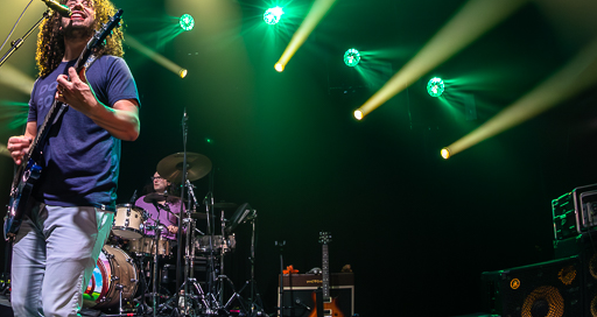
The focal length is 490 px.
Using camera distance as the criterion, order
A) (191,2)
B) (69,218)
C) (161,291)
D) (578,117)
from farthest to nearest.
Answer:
(191,2)
(161,291)
(578,117)
(69,218)

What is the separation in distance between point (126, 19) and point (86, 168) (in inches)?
245

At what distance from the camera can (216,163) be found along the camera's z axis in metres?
8.16

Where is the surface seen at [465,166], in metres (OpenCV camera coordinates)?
(2.39, 0.11, 7.46)

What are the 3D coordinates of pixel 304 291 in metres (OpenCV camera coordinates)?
(0.05, 1.68, 6.19)

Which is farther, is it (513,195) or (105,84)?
(513,195)

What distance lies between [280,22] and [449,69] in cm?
267

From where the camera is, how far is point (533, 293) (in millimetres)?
4154

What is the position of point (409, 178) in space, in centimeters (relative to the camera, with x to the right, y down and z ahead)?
(164, 31, 767)

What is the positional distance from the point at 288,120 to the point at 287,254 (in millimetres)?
2185

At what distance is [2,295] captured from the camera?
4.38 metres

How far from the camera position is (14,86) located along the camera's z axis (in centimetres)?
476

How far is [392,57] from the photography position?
26.0 feet

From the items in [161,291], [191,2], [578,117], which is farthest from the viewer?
[191,2]

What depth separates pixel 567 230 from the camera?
4.27 m

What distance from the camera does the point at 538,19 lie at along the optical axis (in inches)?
247

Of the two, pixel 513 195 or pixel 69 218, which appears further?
pixel 513 195

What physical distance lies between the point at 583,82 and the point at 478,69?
8.65 feet

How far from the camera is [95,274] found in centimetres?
511

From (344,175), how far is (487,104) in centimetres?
229

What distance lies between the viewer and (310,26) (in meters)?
7.82

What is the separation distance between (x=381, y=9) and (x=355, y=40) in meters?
0.60

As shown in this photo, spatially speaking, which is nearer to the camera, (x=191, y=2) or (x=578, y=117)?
(x=578, y=117)
